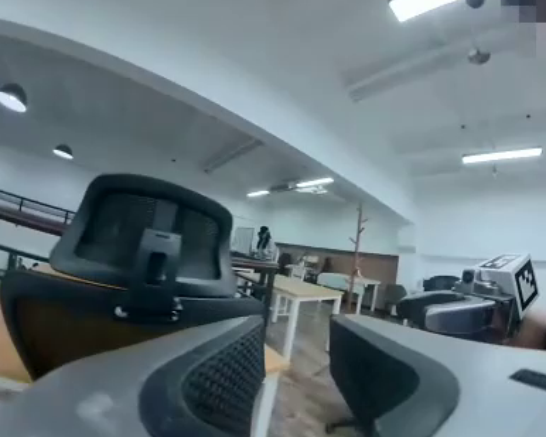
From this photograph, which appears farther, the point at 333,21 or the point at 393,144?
the point at 393,144

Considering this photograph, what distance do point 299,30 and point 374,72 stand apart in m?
1.128

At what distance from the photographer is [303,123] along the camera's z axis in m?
2.260

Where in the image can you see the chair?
[140, 263]

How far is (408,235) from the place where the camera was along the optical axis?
4.151 metres

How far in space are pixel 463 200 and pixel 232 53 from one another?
4754 millimetres

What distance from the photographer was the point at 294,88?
2237 millimetres

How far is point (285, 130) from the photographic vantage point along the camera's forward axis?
2.076m

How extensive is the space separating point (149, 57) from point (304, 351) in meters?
3.255

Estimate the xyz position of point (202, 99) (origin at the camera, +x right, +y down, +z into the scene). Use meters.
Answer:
(-0.591, -0.977, 1.596)

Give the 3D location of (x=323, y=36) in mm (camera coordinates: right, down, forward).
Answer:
(559, -2173, 2012)

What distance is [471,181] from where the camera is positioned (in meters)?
3.298

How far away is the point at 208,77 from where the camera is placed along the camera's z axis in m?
1.593

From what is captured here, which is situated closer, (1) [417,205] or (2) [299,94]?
(2) [299,94]

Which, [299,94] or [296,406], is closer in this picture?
[296,406]

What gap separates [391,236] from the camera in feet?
14.609

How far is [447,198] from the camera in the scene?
3651 mm

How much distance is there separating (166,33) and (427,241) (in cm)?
525.2
